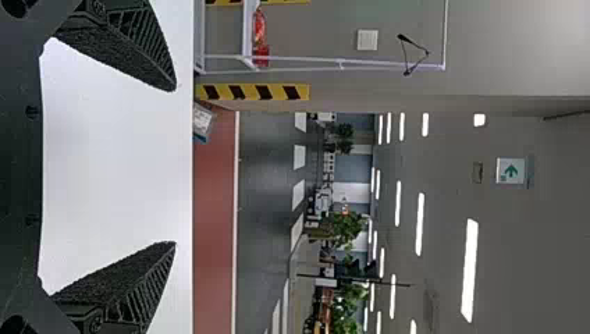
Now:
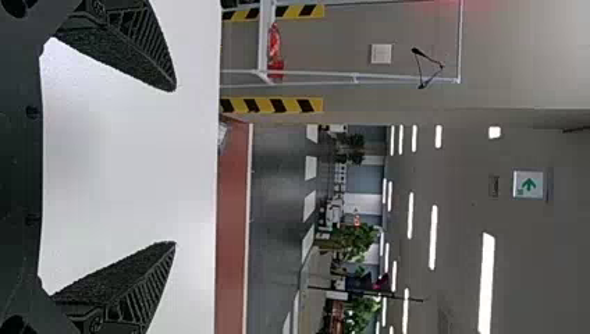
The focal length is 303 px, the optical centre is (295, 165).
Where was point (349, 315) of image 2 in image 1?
[339, 301]
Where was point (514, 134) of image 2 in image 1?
[498, 122]
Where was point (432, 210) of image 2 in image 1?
[418, 198]
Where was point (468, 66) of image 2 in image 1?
[453, 52]
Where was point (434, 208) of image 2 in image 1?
[421, 195]
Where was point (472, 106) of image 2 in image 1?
[457, 93]
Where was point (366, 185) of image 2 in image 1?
[355, 174]
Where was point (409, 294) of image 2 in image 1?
[396, 279]
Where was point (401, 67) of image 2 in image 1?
[386, 53]
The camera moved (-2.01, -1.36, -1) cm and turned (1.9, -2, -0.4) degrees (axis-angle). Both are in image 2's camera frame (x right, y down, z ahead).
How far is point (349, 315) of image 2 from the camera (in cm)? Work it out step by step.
In image 1: (339, 301)
Lens distortion: small
Corrected for the turn = (339, 301) rotated by (-1.9, 2, 0.4) degrees = (350, 314)
Disparity in x = 350 − 349 = 1 px, too small to triangulate
Estimated depth ≈ 1147.3 cm
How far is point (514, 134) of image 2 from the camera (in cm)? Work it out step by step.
In image 1: (498, 122)
Lens distortion: small
Corrected for the turn = (498, 122) rotated by (-1.9, 2, 0.4) degrees = (513, 133)
Disparity in x = 513 − 514 = -1 px, too small to triangulate
Estimated depth ≈ 314.6 cm
